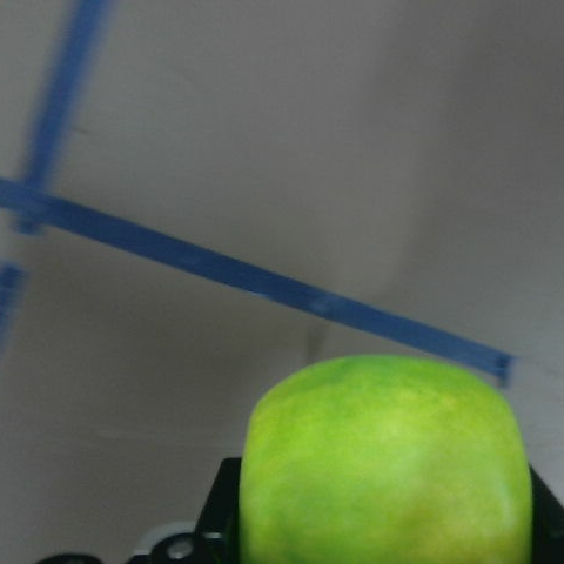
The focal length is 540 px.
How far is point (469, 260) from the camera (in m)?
0.20
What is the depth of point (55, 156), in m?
0.17
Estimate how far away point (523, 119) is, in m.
0.19
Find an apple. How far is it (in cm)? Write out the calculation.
Location: (381, 458)
Opposite edges: (243, 459), (526, 459)
Apparent size = 526 - 243 = 283 px
Actual size ≈ 7.4 cm
Distance from the camera = focal length * actual size / apparent size = 540 * 7.4 / 283 = 14.1 cm
